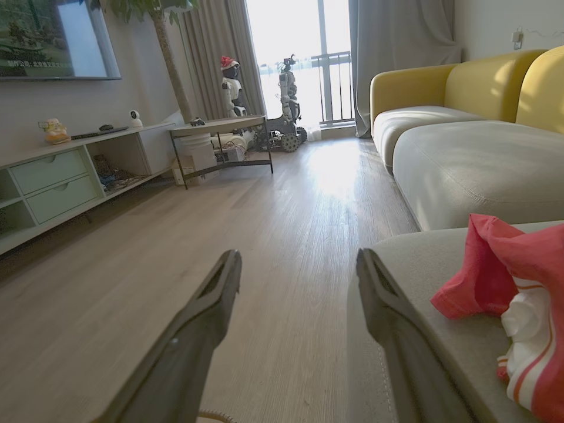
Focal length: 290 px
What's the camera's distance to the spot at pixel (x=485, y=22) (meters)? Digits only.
2.189

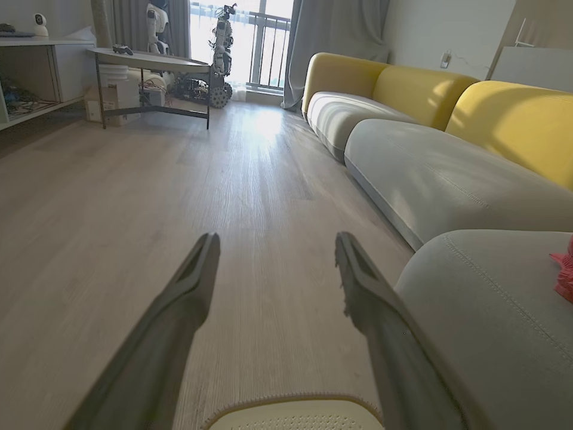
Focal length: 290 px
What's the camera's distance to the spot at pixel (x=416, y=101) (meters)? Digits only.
1.999

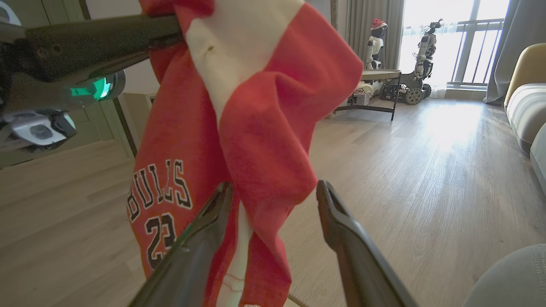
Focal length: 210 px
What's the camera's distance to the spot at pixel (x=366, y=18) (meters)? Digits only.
3.053

